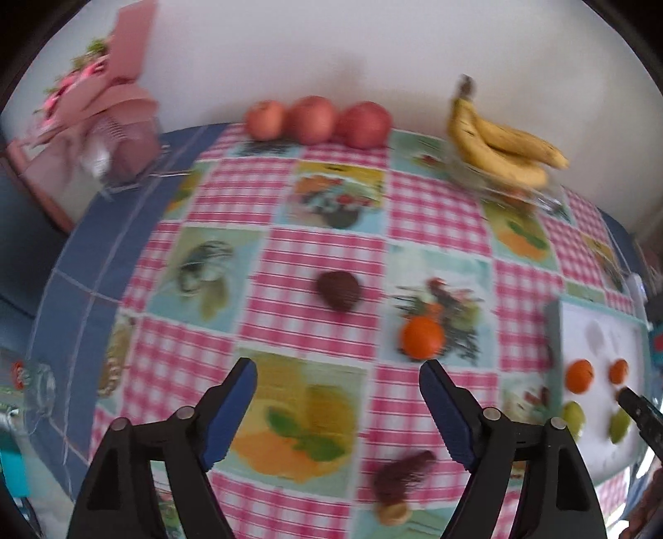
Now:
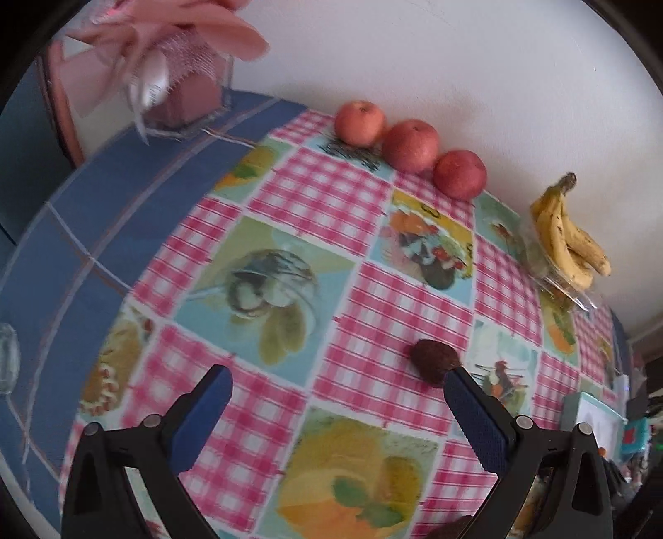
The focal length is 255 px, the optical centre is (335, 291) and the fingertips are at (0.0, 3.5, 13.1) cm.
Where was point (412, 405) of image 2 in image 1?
[329, 334]
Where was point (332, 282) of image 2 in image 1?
[247, 251]
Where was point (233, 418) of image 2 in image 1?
[187, 368]
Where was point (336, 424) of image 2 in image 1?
[260, 359]
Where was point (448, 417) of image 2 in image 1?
[371, 342]
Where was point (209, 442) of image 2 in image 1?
[174, 390]
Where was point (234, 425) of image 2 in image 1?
[188, 373]
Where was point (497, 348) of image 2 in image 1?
[425, 267]
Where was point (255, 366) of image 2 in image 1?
[198, 326]
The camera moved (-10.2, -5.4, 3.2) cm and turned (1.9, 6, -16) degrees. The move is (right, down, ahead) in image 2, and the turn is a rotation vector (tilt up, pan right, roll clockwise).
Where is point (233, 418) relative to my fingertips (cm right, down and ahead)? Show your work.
Same point in image 1: (187, 368)
Lens distortion: too large to triangulate
Depth by eye ≈ 15.2 cm
Right of the camera ≈ -7.1 cm
Down from the camera ≈ 8.9 cm
Offset = (right, down, depth) - fingertips = (-7.1, 8.9, 15.2) - (0.0, 3.5, 13.1) = (-7.1, 5.4, 2.1) cm
Would closing now pinch that exact spot? no
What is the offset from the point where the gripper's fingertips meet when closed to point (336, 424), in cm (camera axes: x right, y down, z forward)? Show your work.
Same point in image 1: (260, 359)
Lens distortion: large, but it has little effect on this depth
Corrected for the turn = (260, 359) rotated by (-1.9, -6, 16) degrees = (211, 343)
Disparity in x = 211 - 336 = -125 px
Pixels from centre = 211 - 335 = -124 px
Depth = (focal length * move right - pixels from centre * move ahead) / disparity = (255 * (-10.2) - (-124) * 3.2) / (-125) = (-2601 - (-396.8)) / (-125) = -2204.2 / (-125) = 17.6 cm
Right of the camera ≈ 0.0 cm
Down from the camera ≈ 10.1 cm
Offset = (right, down, depth) - fingertips = (0.0, 10.1, 17.6) - (0.0, 3.5, 13.1) = (0.0, 6.6, 4.5) cm
Would closing now pinch that exact spot? no
